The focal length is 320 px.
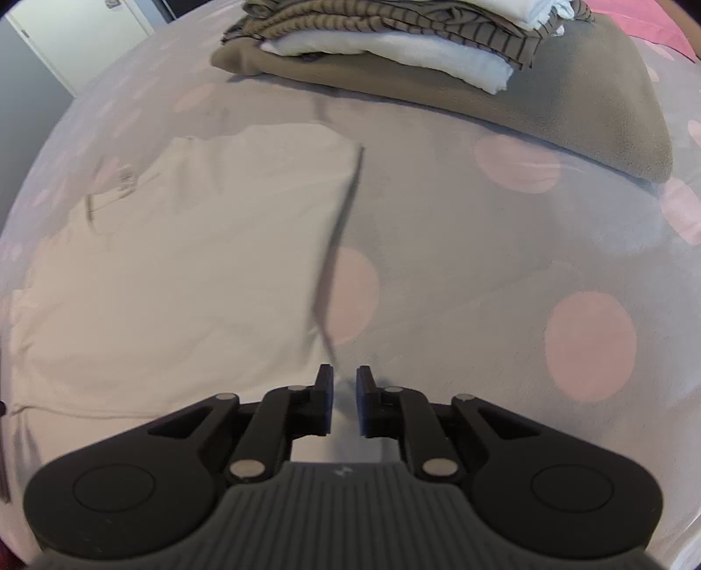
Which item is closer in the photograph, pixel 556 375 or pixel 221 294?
pixel 556 375

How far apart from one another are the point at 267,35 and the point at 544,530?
1.388 ft

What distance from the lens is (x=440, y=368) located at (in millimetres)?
186

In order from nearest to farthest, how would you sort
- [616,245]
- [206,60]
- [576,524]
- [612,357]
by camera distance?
[576,524]
[612,357]
[616,245]
[206,60]

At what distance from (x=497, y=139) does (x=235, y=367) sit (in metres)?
0.277

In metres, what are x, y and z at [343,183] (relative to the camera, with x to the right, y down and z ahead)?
(-0.002, -0.089, 0.251)

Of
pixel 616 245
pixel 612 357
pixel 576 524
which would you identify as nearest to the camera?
pixel 576 524

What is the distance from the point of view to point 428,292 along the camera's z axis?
205 mm

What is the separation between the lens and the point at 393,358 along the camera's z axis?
7.69 inches

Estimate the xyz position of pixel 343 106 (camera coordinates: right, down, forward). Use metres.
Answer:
(-0.002, -0.195, 0.300)

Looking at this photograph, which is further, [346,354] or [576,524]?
[346,354]

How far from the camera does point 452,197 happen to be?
22.7 cm

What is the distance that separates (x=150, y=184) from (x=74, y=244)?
0.158 metres

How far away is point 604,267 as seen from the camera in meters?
0.178

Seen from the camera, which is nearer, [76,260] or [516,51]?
[516,51]

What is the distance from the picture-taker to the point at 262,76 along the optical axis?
37.4 centimetres

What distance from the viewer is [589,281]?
0.584ft

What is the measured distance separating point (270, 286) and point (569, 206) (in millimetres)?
233

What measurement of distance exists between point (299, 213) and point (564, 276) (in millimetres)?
200

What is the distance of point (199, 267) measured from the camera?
25.5 centimetres

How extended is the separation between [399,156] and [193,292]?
20.2 cm

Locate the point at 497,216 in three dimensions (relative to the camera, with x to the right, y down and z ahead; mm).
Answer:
(109, -56, 212)

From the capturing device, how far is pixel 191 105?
0.395 metres
